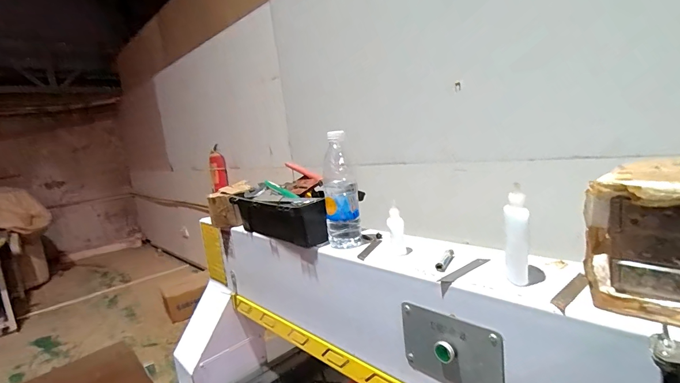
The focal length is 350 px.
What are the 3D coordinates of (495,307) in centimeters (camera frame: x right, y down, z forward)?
(18.9, 14.1, 42.9)

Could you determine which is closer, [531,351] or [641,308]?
[641,308]

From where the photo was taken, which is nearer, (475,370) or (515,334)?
(515,334)

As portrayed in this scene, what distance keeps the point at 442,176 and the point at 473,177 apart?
0.637ft

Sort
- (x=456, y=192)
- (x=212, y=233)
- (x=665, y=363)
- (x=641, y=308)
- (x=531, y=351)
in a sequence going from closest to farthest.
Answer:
(x=665, y=363) < (x=641, y=308) < (x=531, y=351) < (x=212, y=233) < (x=456, y=192)

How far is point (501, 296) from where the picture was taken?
424mm

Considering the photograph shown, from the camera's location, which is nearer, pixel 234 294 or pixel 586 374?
pixel 586 374

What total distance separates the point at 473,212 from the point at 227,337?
1.382 m

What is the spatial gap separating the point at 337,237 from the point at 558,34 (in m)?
1.463

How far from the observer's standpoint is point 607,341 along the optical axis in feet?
1.157

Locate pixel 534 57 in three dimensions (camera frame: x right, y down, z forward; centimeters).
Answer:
(87.5, -60.3, 158.9)

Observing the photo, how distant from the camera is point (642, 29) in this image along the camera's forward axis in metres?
1.486

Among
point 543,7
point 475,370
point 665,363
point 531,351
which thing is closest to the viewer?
point 665,363

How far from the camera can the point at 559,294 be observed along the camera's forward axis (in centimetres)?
40.4

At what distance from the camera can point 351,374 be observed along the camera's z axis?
0.657m

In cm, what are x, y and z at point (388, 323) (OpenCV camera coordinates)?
(7.9, 21.8, 58.2)

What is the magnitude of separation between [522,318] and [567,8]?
1.620 meters

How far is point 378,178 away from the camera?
7.163 feet

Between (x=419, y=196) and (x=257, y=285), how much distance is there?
1.338 metres

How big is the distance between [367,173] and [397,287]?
1.685 meters

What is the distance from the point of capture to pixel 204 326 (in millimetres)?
1055

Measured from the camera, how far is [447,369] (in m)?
0.496

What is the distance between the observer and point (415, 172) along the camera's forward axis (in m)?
2.096
